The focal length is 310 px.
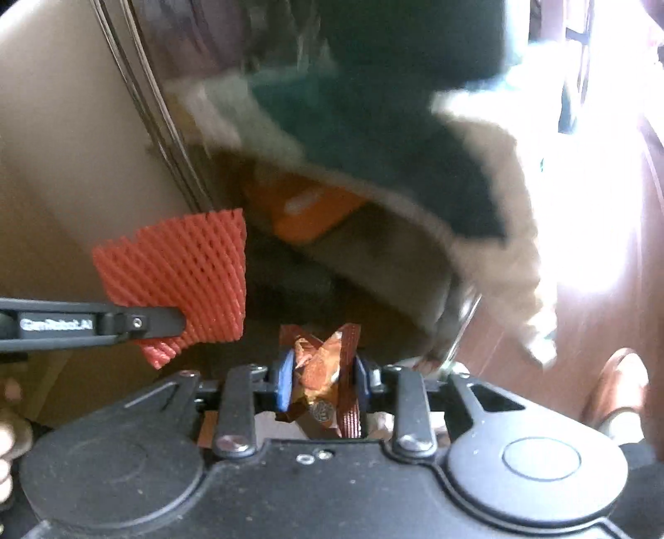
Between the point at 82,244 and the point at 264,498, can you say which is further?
the point at 82,244

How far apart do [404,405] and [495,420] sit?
2.4 centimetres

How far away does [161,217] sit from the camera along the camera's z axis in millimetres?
528

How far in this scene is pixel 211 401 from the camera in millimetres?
78

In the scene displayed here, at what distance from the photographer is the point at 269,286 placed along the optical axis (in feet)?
1.888

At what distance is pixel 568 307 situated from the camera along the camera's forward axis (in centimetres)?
52.9

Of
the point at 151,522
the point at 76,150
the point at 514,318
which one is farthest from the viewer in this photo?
the point at 76,150

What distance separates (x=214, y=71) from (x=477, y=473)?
505 millimetres

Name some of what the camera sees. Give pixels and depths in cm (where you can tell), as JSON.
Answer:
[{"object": "crumpled brown-orange wrapper", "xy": [321, 365], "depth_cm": 12.2}, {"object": "foam net", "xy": [178, 273]}]

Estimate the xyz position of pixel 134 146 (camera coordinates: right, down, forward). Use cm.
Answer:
(-33.2, -23.7, 42.4)

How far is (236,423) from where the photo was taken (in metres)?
0.062

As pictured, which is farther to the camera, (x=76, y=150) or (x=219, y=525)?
(x=76, y=150)

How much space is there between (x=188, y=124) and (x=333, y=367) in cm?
43.4

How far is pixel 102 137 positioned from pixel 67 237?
18.2 centimetres

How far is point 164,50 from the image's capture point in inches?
12.56

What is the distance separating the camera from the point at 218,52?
12.85 inches

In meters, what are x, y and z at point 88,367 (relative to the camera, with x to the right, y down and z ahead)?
(-0.413, 0.147, 0.405)

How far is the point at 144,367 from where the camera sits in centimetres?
49.2
